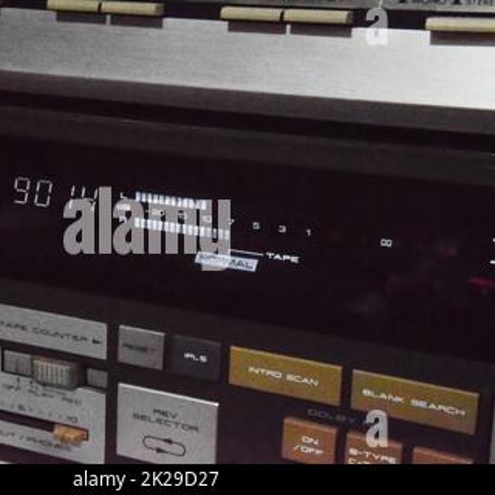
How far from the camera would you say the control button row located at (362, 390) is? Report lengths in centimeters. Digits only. 40.9
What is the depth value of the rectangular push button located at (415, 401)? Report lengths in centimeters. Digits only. 40.4
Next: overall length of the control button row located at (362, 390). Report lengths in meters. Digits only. 0.067
